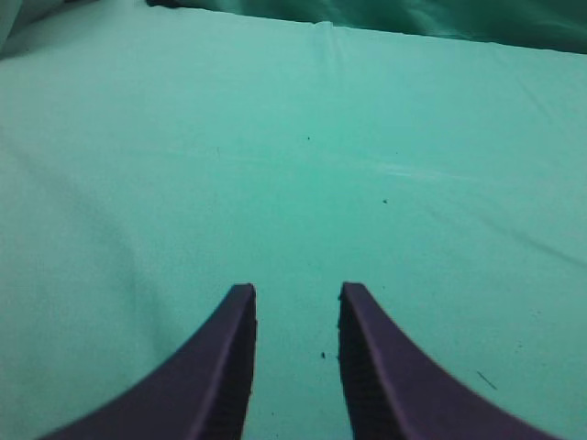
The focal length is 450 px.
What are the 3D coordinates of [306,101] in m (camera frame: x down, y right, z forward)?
(-0.106, 0.013, 0.460)

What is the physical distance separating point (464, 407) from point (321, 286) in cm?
22.1

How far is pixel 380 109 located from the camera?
461 mm

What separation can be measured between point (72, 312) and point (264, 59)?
35.5 centimetres

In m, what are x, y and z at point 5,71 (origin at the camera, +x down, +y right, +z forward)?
(-0.131, -0.283, 0.448)

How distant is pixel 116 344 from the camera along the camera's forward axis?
251 mm

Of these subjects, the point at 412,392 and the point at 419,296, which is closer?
the point at 412,392

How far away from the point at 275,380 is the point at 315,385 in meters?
0.02

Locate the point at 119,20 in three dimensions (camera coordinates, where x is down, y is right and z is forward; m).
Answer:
(-0.223, -0.210, 0.549)

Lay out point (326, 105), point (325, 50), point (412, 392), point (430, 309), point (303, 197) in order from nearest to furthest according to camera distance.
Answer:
point (412, 392) → point (430, 309) → point (303, 197) → point (326, 105) → point (325, 50)

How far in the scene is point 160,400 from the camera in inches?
2.68

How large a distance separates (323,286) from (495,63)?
434 mm

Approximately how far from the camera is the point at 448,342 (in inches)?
10.39

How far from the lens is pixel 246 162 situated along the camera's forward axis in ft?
1.24

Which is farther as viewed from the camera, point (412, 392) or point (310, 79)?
point (310, 79)

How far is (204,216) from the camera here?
1.071 feet

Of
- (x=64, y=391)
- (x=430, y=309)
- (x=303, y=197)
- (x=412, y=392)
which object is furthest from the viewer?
(x=303, y=197)

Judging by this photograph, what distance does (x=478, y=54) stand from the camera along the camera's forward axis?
0.59m

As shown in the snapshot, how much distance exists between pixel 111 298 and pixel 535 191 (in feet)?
1.11

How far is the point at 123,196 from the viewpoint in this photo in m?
0.34

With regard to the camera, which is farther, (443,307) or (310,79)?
(310,79)

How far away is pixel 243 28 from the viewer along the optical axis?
56.7cm

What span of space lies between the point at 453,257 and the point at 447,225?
3.0 cm
